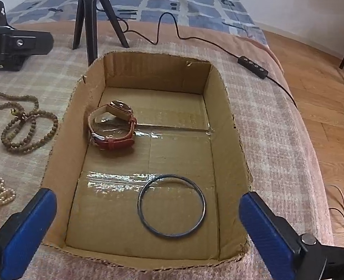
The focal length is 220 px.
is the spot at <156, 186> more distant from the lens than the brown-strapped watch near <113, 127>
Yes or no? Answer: no
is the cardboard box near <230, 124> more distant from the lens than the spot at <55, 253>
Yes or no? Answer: yes
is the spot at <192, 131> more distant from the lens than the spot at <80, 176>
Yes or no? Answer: yes
